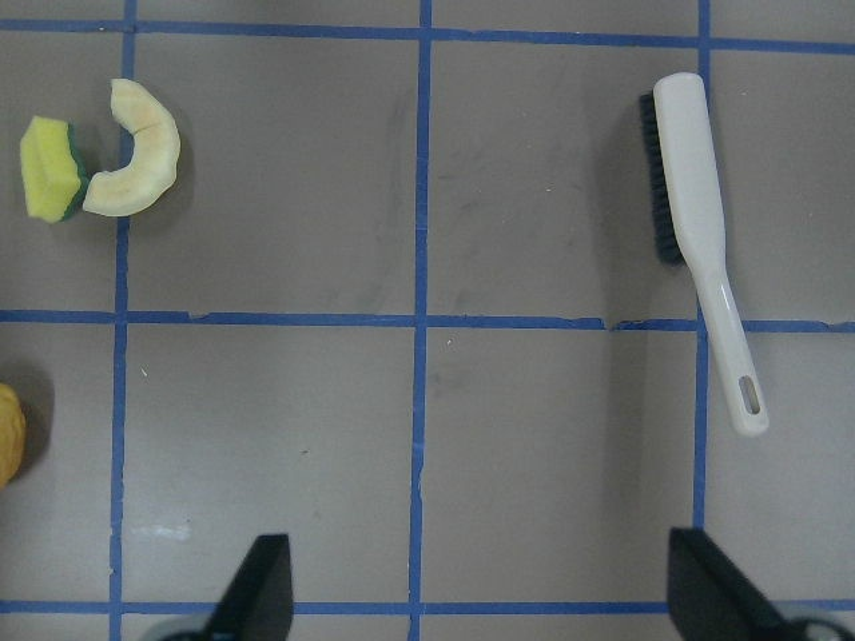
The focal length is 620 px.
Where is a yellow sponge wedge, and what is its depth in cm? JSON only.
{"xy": [50, 170], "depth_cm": 46.7}
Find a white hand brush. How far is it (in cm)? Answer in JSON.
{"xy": [702, 229], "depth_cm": 46.3}
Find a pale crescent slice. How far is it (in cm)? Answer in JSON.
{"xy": [158, 150], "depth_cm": 48.1}
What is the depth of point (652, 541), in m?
0.518
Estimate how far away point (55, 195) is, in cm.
47.3
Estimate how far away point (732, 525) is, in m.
0.520
